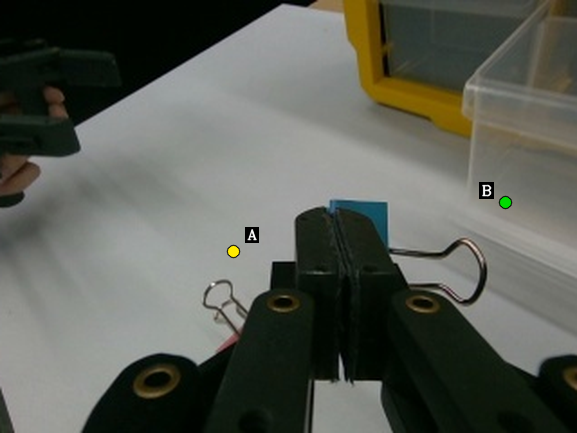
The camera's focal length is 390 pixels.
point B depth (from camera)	22 cm
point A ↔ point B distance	17 cm
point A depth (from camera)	28 cm
